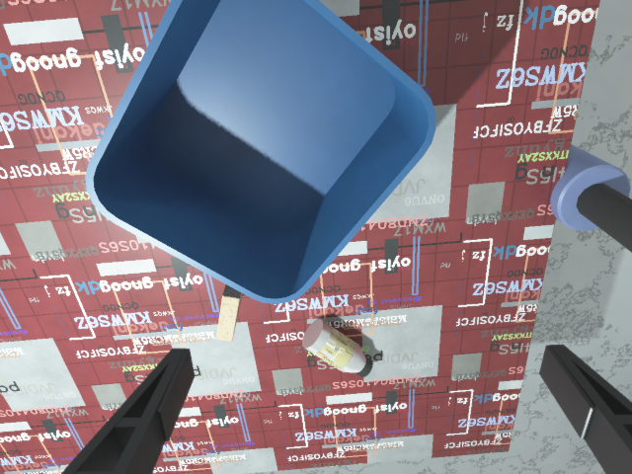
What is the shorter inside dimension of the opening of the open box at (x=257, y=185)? Roughly 0.211 m
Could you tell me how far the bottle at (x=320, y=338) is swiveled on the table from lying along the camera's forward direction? Roughly 47 deg
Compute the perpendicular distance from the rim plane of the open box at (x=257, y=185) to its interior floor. Roughly 0.144 m
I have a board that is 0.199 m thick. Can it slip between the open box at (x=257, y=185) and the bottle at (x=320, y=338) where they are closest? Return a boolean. False
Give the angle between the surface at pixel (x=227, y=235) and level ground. Roughly 90 deg
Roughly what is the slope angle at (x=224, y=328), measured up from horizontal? Roughly 0 deg
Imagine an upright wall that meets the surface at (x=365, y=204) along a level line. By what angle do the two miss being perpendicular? Roughly 89 deg
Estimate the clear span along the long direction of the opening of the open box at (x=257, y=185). Roughly 0.237 m
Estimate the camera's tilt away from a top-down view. Roughly 28 deg
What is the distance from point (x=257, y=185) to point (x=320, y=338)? Roughly 0.230 m
